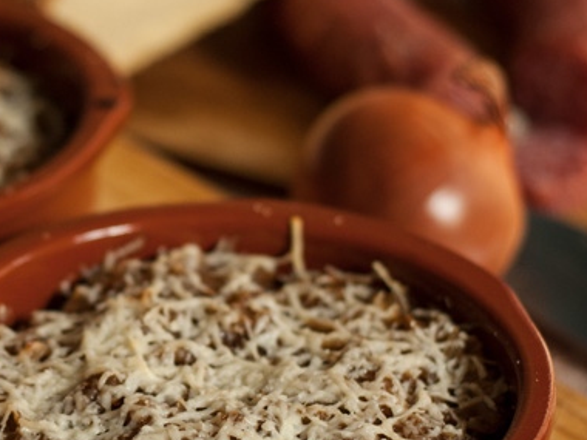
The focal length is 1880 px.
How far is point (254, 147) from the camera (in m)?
0.63
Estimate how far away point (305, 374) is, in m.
0.42
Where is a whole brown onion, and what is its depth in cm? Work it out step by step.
Pixel: (419, 172)
Opposite edges: (311, 128), (524, 218)
Apparent size = sqrt((524 - 311)^2 + (218 - 128)^2) = 231 px
Physical size: about 6.4 cm
Depth = focal length * physical size / apparent size = 1880 * 6.4 / 231 = 52.1 cm
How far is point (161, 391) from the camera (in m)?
0.42
